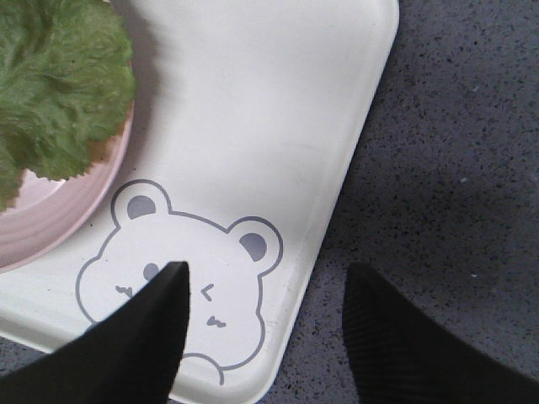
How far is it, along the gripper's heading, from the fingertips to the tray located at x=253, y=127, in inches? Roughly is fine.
6 inches.
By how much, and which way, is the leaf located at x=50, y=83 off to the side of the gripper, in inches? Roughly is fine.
Left by 5 inches.
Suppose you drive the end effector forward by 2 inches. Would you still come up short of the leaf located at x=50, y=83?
Yep.
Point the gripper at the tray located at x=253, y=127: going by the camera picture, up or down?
Up.
